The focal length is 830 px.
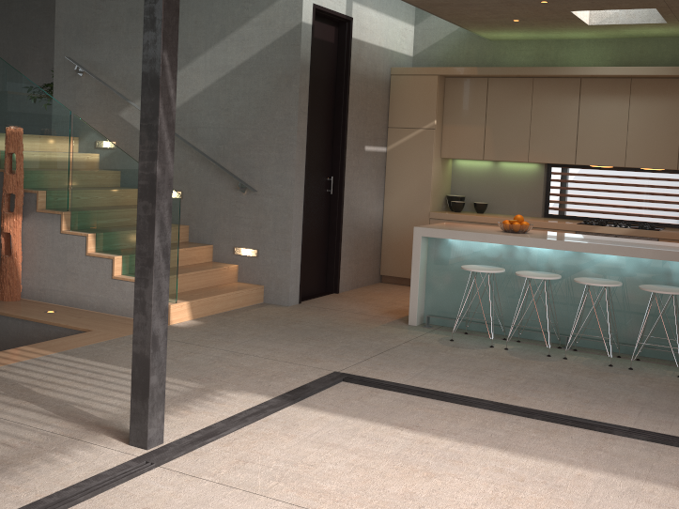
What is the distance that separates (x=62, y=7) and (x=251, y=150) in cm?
307

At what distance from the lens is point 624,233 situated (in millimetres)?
8578

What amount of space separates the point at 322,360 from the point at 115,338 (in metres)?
1.67

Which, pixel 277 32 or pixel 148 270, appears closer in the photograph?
pixel 148 270

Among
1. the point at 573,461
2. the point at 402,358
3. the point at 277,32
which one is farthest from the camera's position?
the point at 277,32

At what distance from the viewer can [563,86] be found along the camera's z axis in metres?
8.97

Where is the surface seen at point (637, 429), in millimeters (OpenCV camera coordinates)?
(1753, 1029, 4929)

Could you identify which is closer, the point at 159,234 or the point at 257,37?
the point at 159,234

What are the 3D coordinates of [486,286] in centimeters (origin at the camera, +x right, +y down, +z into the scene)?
(126, 28, 713)

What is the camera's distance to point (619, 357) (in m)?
6.72

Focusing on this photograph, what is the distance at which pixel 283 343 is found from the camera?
21.8 ft

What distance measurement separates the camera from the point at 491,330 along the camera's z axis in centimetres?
687

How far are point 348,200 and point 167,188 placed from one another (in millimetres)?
5055

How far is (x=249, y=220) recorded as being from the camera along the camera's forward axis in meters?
8.35

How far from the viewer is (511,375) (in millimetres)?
6020

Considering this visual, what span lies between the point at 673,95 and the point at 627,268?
2.64 meters

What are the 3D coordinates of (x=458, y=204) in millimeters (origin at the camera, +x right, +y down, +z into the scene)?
(1399, -592, 9702)

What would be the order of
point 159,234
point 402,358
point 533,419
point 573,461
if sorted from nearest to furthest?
point 159,234
point 573,461
point 533,419
point 402,358

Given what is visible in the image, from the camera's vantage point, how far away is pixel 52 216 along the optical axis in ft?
25.2

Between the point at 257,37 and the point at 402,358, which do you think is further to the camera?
the point at 257,37

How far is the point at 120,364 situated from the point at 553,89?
5.66 metres

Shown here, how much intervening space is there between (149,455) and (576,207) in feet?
22.0

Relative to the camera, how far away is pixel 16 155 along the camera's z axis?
7.64 m
